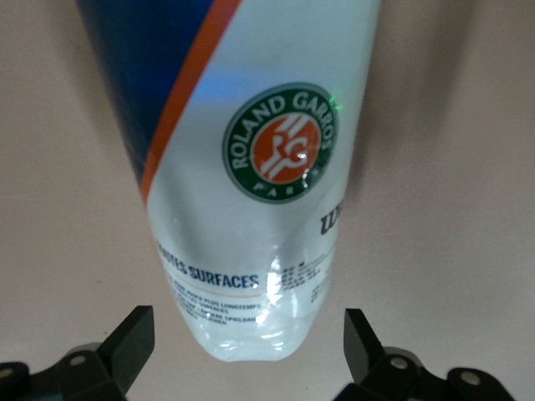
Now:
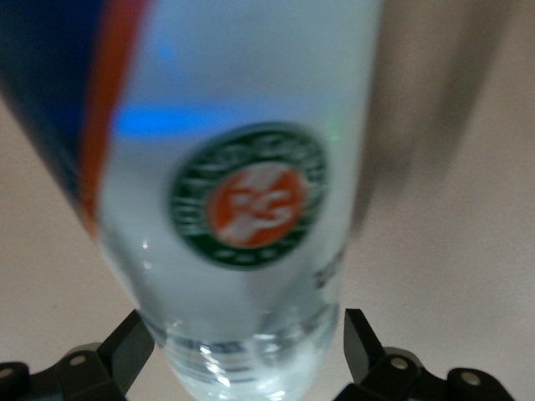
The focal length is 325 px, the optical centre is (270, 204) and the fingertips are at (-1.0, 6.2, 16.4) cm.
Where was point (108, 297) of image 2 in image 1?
[145, 271]
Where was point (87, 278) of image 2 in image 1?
[130, 252]
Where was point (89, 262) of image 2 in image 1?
[133, 236]
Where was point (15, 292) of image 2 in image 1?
[65, 267]
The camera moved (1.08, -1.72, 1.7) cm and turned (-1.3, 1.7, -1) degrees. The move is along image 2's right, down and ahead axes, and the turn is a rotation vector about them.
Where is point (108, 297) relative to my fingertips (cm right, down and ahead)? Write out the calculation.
Match in image 1: (145, 271)
Lens distortion: small
With the camera's turn undone = (145, 271) rotated by (1.3, -1.7, 1) degrees = (133, 262)
Shift in y = 262 - 297 = -35 px
Pixels from centre = 262 - 204 = 58 px
Depth = (focal length * move down - pixels from centre * move ahead) / shift = (325 * (-1.72) - 58 * 1.7) / (-35) = (-559 - 98.6) / (-35) = -657.6 / (-35) = 18.8 cm
Right of the camera: about -9.5 cm
Down from the camera: about 5.5 cm
Offset = (right, down, depth) - fingertips = (-9.5, 5.5, 18.8) - (-1.0, 6.2, 16.4) = (-8.5, -0.7, 2.4) cm
Between the fingers? no
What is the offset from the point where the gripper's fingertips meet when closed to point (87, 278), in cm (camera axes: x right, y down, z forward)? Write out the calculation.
Match in image 1: (130, 252)
Lens distortion: small
With the camera's turn undone = (130, 252) rotated by (1.3, -1.7, 1) degrees = (118, 243)
Shift in y = 243 - 278 = -35 px
Pixels from centre = 243 - 204 = 39 px
Depth = (focal length * move down - pixels from centre * move ahead) / shift = (325 * (-1.72) - 39 * 1.7) / (-35) = (-559 - 66.3) / (-35) = -625.3 / (-35) = 17.9 cm
Right of the camera: about -10.2 cm
Down from the camera: about 4.2 cm
Offset = (right, down, depth) - fingertips = (-10.2, 4.2, 17.9) - (-1.0, 6.2, 16.4) = (-9.2, -2.0, 1.5) cm
Between the fingers? no
